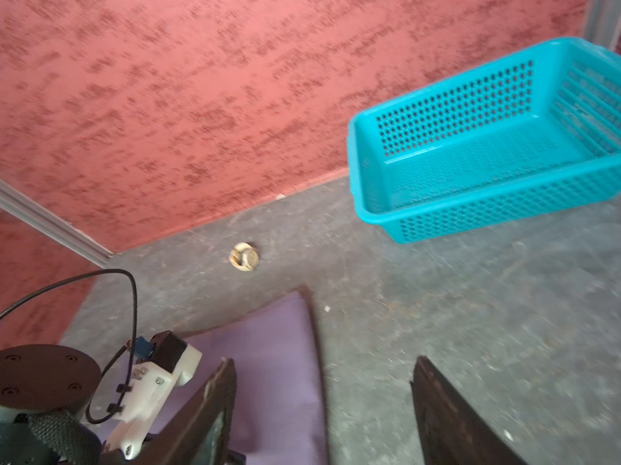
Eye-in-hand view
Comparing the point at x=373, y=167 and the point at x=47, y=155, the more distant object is the point at x=47, y=155.
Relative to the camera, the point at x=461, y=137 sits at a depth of 470 mm.
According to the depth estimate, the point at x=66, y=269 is 724 mm from the camera.
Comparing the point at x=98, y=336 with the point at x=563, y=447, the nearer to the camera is the point at x=563, y=447.
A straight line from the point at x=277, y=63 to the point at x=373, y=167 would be 232 mm long.
